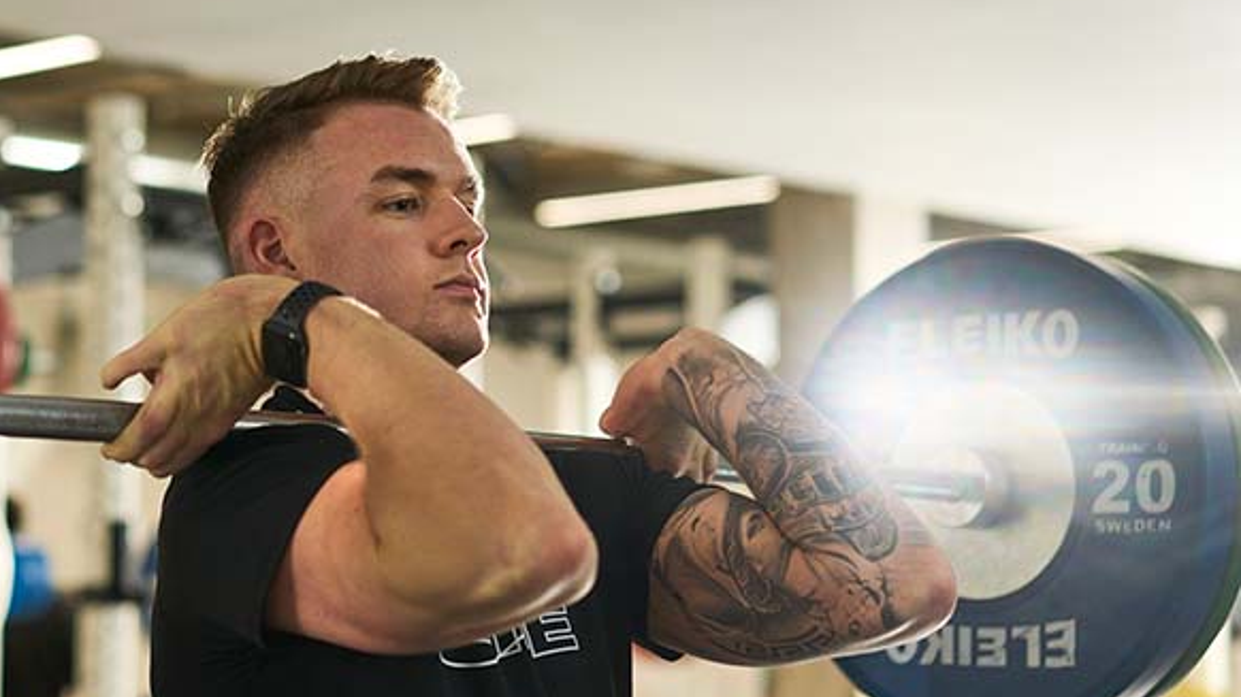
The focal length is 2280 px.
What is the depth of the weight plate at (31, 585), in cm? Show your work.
Opposite edges: (24, 539), (18, 619)
Actual span ≈ 18.1 cm
Span in pixels = √((24 − 18)² + (619 − 539)²) = 80 px
Distance = focal length × actual span / span in pixels = 2280 × 18.1 / 80 = 515.9 cm
